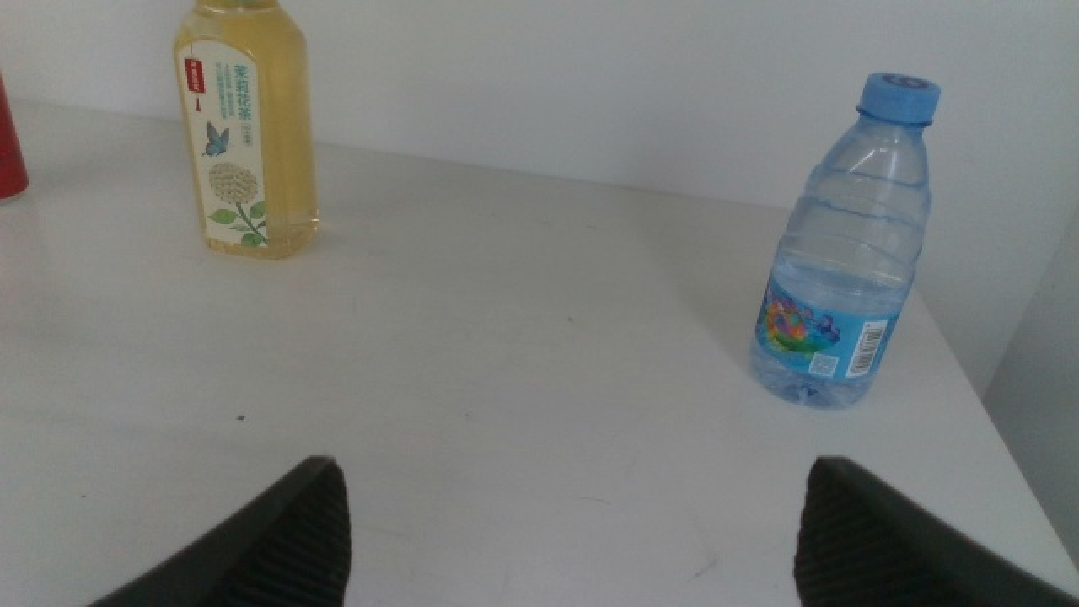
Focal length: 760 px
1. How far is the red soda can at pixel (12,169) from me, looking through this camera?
The depth is 50.0 cm.
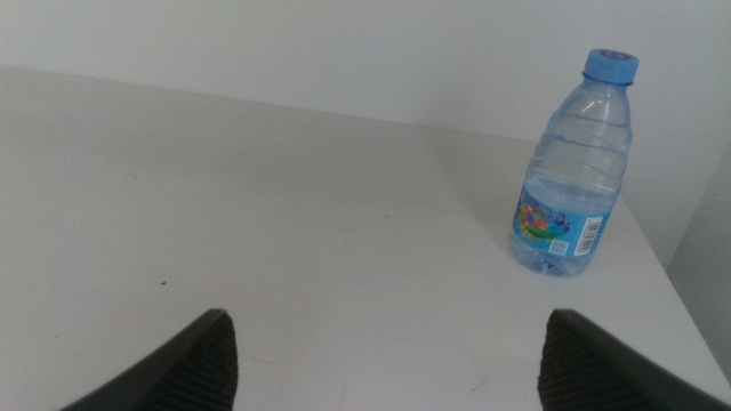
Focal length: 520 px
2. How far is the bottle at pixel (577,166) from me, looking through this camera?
The depth is 35.8 cm.
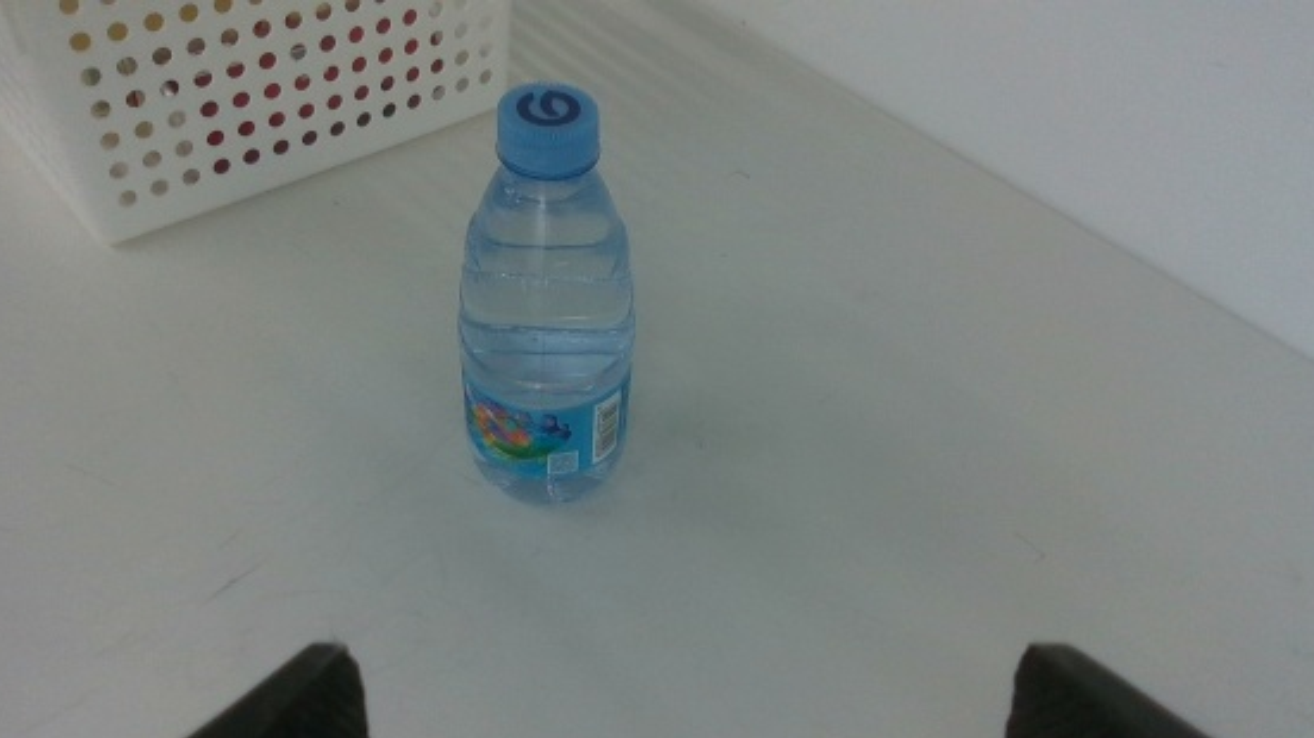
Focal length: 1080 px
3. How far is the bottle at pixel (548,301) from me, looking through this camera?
The depth is 35.2 cm.
